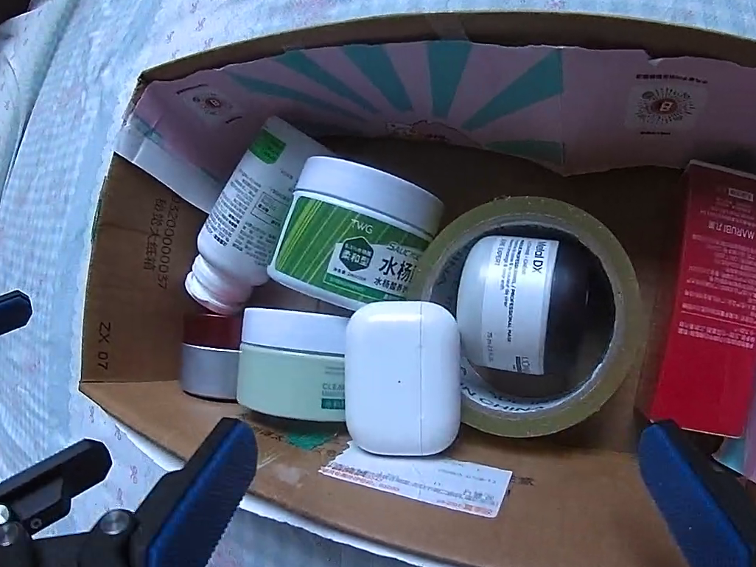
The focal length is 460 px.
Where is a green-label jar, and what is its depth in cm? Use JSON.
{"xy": [357, 232], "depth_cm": 17.2}
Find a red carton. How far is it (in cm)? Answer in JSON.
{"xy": [721, 298], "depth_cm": 14.9}
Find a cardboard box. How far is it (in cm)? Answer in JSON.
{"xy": [578, 518], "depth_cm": 13.1}
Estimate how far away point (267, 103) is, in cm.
20.5
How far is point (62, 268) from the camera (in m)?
0.342
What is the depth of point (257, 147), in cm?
20.7
